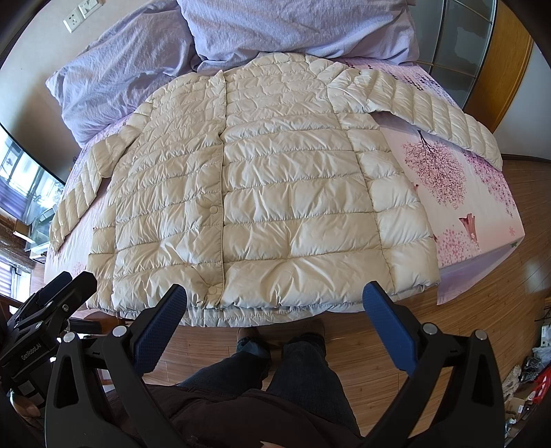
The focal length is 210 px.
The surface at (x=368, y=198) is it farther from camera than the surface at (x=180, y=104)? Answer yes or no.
no
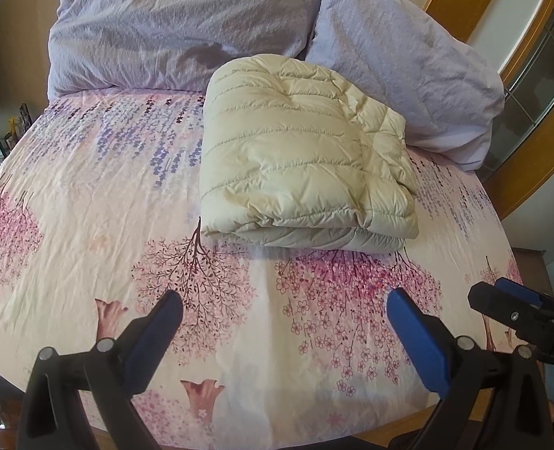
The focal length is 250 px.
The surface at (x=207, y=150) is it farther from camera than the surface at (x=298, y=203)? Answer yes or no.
yes
